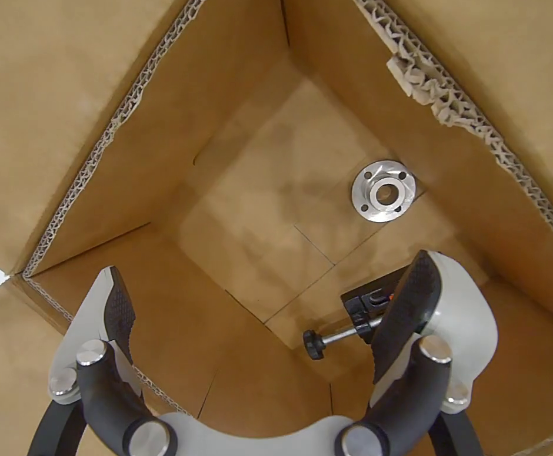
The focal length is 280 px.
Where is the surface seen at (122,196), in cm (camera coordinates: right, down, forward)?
(-11.3, -2.2, 20.0)

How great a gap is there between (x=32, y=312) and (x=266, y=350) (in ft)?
0.75

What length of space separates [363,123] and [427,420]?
249mm

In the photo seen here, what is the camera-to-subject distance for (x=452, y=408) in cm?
7.2

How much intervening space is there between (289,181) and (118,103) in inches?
7.21

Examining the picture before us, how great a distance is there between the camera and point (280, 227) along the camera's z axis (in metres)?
0.31

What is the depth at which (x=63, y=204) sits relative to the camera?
0.507 ft

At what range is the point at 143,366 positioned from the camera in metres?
0.20

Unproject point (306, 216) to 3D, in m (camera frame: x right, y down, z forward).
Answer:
(0.031, -0.009, 0.300)

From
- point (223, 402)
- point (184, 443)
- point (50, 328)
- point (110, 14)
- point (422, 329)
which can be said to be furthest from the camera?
point (223, 402)

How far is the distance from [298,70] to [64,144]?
0.21 metres

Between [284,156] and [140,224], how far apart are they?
6.50 inches

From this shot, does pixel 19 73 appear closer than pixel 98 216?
Yes

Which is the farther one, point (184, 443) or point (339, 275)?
point (339, 275)

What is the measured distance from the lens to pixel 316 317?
334 millimetres

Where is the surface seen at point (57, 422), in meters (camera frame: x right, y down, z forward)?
(-0.056, 0.050, 0.066)

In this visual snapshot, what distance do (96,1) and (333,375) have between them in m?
0.41

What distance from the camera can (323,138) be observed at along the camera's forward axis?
10.82 inches

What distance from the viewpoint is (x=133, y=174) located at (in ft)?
0.62

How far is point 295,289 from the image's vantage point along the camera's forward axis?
1.066ft

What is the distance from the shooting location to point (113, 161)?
0.510 feet

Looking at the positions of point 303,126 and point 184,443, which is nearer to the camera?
point 184,443

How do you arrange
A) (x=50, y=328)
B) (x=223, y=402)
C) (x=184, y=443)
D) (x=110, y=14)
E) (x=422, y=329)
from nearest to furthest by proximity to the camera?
(x=184, y=443) → (x=422, y=329) → (x=110, y=14) → (x=50, y=328) → (x=223, y=402)
